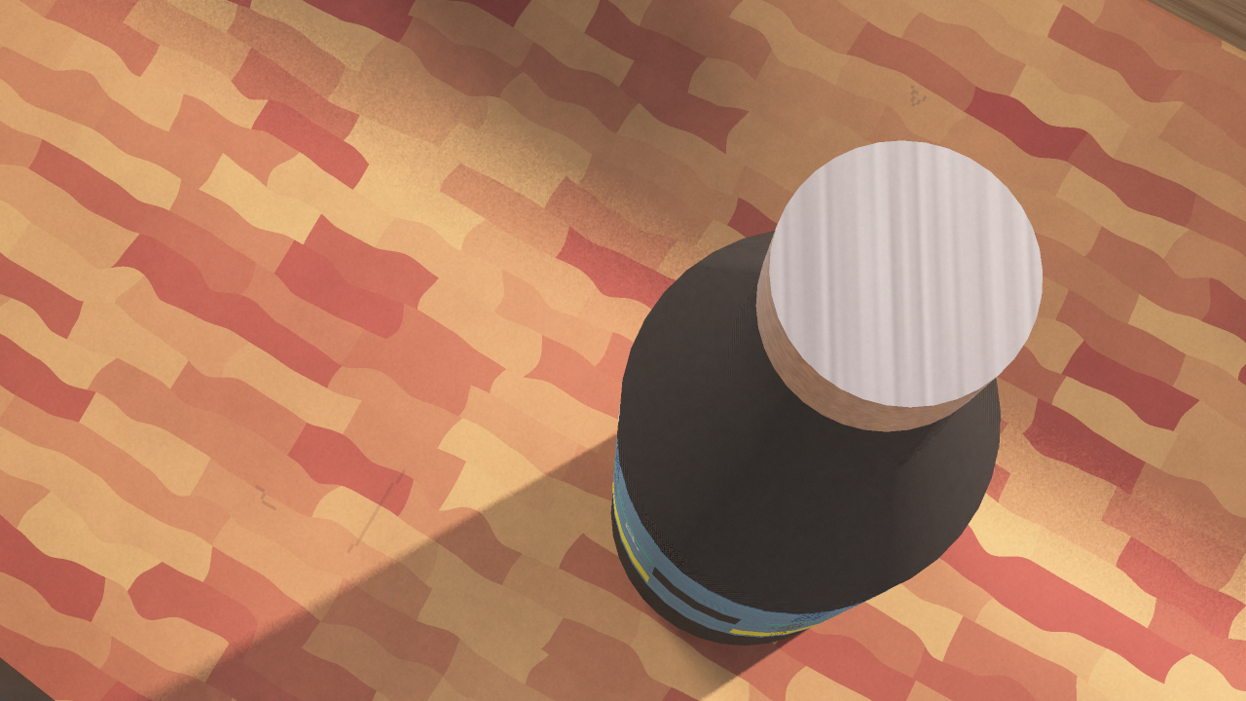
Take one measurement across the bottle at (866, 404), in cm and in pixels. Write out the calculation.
Real size ~ 5.8 cm
Edge pixels: (635, 340), (999, 442)
Size in pixels = sqrt((999 - 635)**2 + (442 - 340)**2) = 378 px
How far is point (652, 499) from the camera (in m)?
0.29
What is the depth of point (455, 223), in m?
0.45
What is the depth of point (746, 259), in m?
0.28
